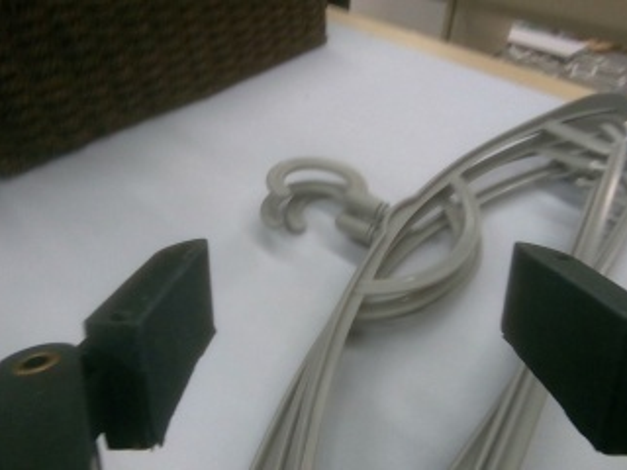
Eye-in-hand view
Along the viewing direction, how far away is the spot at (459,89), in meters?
Roughly 0.431 meters from the viewpoint.
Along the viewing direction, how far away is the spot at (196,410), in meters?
Roughly 0.201 meters from the viewpoint.
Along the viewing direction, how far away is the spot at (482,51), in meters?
Roughly 1.950 meters from the viewpoint.
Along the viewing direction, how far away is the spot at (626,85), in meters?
Roughly 1.791 meters from the viewpoint.
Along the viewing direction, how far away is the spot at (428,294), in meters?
Roughly 0.229 meters from the viewpoint.
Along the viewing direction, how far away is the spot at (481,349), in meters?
Roughly 0.222 meters from the viewpoint.
